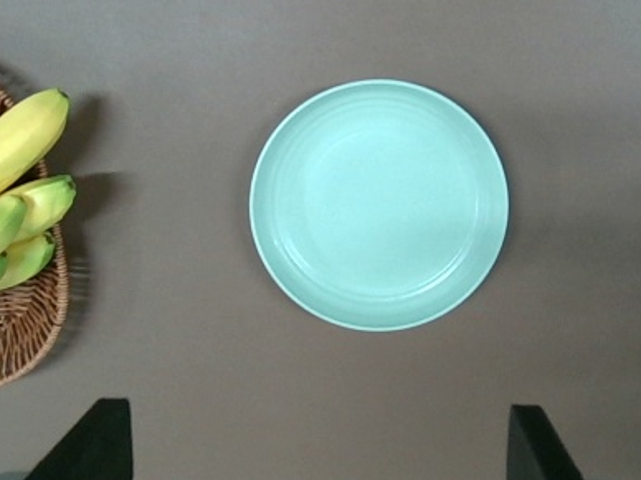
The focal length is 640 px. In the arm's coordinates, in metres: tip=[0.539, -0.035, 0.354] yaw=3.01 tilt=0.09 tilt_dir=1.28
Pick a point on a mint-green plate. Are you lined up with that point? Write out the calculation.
Mint-green plate: at (377, 207)
Going straight down, the gripper lands at: (355, 199)
Error right in the picture ≈ 0.017 m
Error up in the picture ≈ -0.006 m
Picture right, in the arm's axes = (cos(yaw), sin(yaw)) = (cos(3.01), sin(3.01)) = (-0.991, 0.131)
Picture up, in the arm's axes = (-sin(yaw), cos(yaw)) = (-0.131, -0.991)
Move = error right × picture right + error up × picture up = 0.017 × (-0.991, 0.131) + (-0.006) × (-0.131, -0.991) = (-0.016, 0.008) m
Target = tip + move = (0.539, -0.035) + (-0.016, 0.008) = (0.523, -0.027) m
Distance to move = √((-0.016)² + 0.008²) = 0.018 m
Lined up (within 0.02 m)? 0.018 < 0.02, so yes
